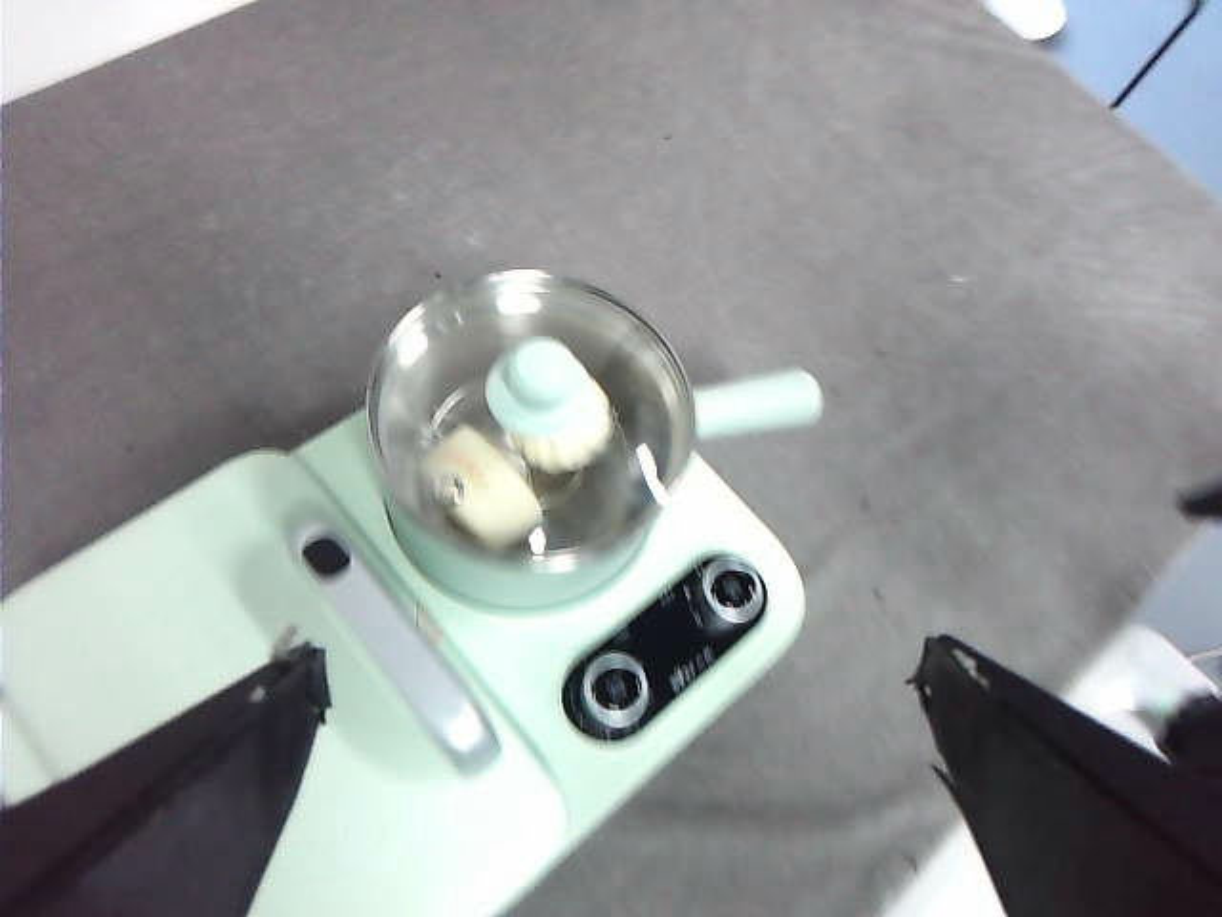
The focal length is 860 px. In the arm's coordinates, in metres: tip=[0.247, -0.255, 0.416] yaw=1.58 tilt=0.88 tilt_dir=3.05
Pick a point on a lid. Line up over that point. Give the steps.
Lid: pixel (531, 421)
Spot straight below the gripper: (547, 865)
Offset right in the image: about -0.017 m
Offset up in the image: about 0.173 m
Image right, in the arm's axes = (cos(yaw), sin(yaw)) = (cos(1.58), sin(1.58)) = (-0.009, 1.000)
Image up, in the arm's axes = (-sin(yaw), cos(yaw)) = (-1.000, -0.009)
Move = offset right * image right + offset up * image up = -0.017 * (-0.009, 1.000) + 0.173 * (-1.000, -0.009) = (-0.173, -0.019) m
Goal = tip + move = (0.247, -0.255) + (-0.173, -0.019) = (0.074, -0.274) m
Distance to move = sqrt((-0.173)^2 + (-0.019)^2) = 0.174 m
Lined up already (within 0.02 m)? 0.174 >= 0.02, so no
